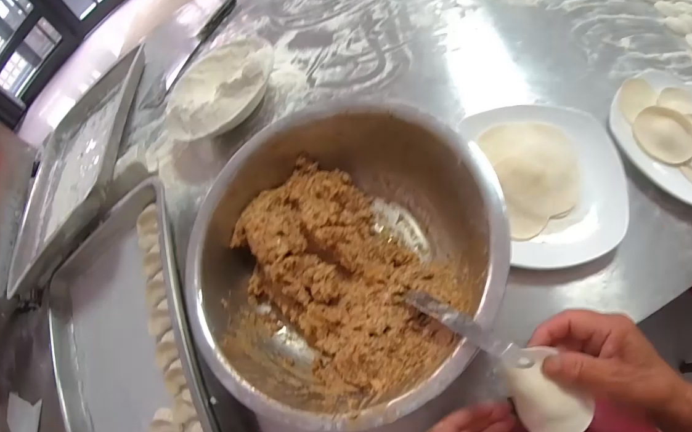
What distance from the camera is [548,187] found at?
1.037 ft

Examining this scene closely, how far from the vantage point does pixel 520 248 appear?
1.023ft

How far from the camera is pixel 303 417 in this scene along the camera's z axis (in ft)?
0.833

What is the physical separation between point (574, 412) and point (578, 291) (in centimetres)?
13.4

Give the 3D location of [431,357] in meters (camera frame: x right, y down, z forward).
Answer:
(0.063, 0.108, 0.269)

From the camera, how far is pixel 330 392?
29.5cm

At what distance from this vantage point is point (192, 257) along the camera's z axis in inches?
13.37

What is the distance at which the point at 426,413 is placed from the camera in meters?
0.304

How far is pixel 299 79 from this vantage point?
0.489 meters

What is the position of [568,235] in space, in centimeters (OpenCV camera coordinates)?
(20.4, 1.3, 30.6)

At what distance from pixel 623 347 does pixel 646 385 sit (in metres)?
0.031

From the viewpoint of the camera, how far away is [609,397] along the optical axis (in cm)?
17.8

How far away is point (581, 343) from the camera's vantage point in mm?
218

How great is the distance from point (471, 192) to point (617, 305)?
0.182 metres

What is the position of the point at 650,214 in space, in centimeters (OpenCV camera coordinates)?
(30.0, -1.4, 28.9)

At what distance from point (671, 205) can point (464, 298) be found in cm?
25.1
